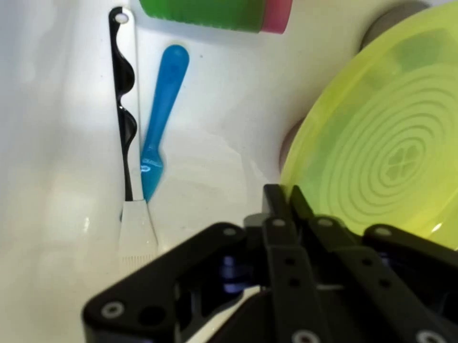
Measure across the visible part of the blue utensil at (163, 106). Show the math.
Real span ≈ 13.7 cm
Edges: (143, 193), (178, 45)
Span in pixels = √((178 - 143)² + (193 - 45)²) = 152 px
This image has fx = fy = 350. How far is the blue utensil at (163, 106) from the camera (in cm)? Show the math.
Distance from the camera = focal length · real span / span in pixels = 350 · 13.7 / 152 = 31.5 cm
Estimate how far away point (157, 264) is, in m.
0.102
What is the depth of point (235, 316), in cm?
8.7
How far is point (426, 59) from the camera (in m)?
0.160
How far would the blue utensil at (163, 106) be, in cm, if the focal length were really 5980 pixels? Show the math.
Distance from the camera = focal length · real span / span in pixels = 5980 · 13.7 / 152 = 539.0 cm
